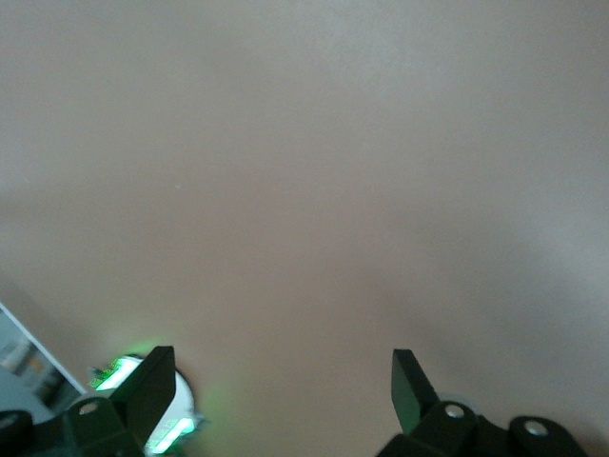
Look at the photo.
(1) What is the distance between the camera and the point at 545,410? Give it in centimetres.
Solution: Close to 48.1 centimetres.
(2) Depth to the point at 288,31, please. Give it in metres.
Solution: Close to 0.456 metres.
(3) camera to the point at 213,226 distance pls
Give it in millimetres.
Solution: Roughly 562 millimetres from the viewpoint.
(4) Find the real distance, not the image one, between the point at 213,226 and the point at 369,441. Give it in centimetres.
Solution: 41.6 centimetres
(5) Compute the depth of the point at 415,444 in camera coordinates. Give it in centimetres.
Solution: It's about 8.5 centimetres away.
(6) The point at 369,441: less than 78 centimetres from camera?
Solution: yes
